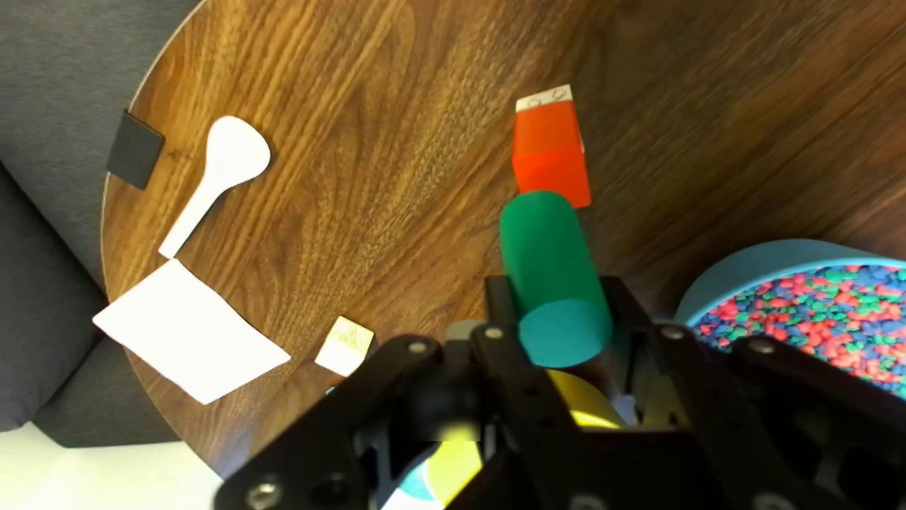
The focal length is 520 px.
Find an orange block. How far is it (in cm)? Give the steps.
Position in the image: (548, 153)
Opposite edges: (513, 158), (581, 144)
Size in pixels = sqrt((581 - 513)^2 + (158 - 144)^2) = 69 px
Real size: about 2.9 cm
Depth = focal length * real size / size in pixels = 520 * 2.9 / 69 = 21.9 cm
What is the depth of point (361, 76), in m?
0.30
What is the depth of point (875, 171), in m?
0.29
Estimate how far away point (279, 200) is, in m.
0.35
